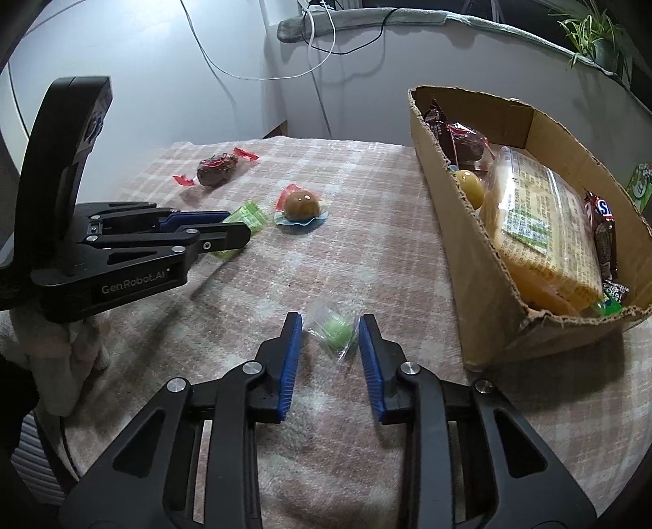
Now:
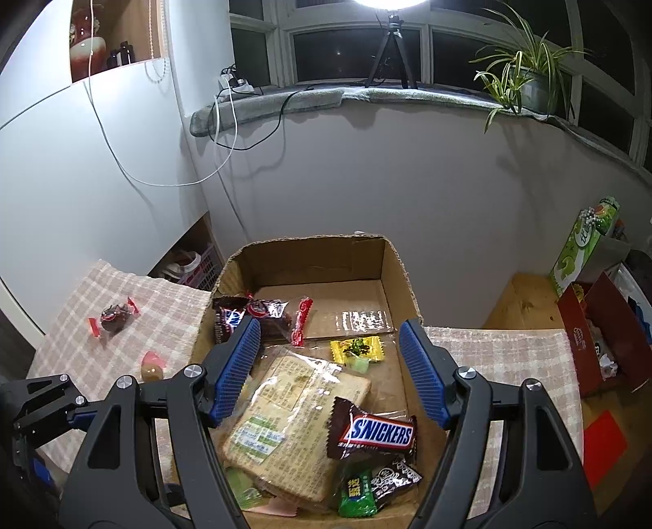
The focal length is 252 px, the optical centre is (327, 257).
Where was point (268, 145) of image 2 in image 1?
[366, 52]
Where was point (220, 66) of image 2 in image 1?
out of view
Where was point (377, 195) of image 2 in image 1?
hidden
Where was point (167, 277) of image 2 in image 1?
hidden
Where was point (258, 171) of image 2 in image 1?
[352, 77]
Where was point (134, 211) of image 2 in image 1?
[216, 102]
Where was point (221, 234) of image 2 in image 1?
hidden
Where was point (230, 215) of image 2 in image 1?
[312, 123]
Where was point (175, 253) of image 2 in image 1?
hidden
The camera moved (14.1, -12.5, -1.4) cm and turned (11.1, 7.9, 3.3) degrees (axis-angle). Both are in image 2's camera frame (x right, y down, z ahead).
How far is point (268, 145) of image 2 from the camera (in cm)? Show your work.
Match in image 1: (366, 52)
Lens distortion: too large to triangulate
Depth ≈ 54.8 cm
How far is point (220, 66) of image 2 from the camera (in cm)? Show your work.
Match in image 1: out of view, so can't triangulate
Depth ≈ 59.1 cm
